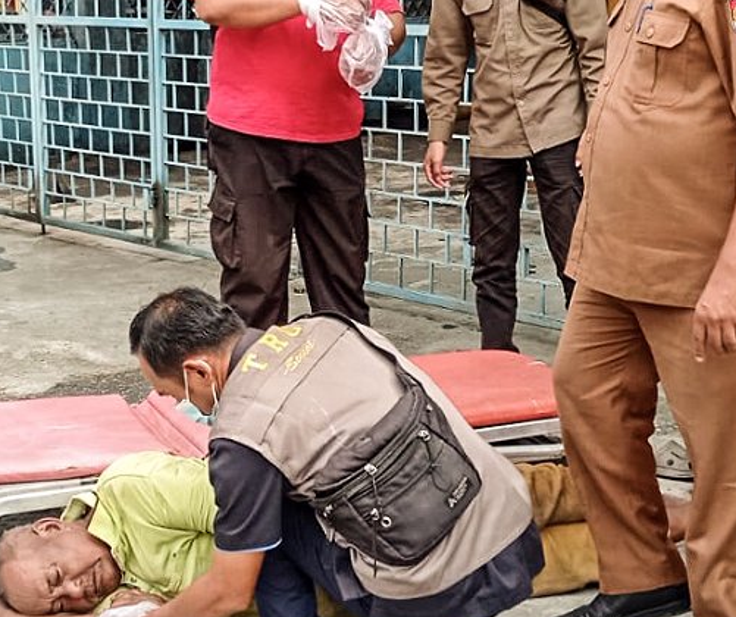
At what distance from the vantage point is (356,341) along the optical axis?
2.46 metres

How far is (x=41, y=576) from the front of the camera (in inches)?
109

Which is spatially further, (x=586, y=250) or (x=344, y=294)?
(x=344, y=294)

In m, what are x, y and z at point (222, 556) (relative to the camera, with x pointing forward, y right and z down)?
(2.34, -0.25, 0.42)

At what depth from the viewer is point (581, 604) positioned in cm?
294

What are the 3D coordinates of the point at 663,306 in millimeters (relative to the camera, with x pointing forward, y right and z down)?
(2389, 518, -4)

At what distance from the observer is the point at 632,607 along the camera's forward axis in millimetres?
2702

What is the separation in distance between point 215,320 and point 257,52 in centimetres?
153

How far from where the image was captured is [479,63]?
13.9 ft

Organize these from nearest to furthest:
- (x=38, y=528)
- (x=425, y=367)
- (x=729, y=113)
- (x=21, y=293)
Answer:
(x=729, y=113) → (x=38, y=528) → (x=425, y=367) → (x=21, y=293)

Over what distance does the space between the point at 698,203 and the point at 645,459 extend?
0.57m

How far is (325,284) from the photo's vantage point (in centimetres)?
405

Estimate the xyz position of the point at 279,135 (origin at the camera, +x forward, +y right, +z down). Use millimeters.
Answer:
(3800, -244, -478)

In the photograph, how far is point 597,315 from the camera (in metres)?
2.55

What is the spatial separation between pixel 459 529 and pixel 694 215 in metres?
0.68

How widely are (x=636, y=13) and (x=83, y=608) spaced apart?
1.60m

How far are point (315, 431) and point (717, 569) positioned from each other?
30.1 inches

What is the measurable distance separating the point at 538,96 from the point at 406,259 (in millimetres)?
2184

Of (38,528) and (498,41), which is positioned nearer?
(38,528)

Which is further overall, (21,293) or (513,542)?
(21,293)

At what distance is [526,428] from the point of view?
3459 mm

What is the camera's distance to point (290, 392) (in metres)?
2.32

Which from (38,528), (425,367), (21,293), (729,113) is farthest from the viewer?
(21,293)
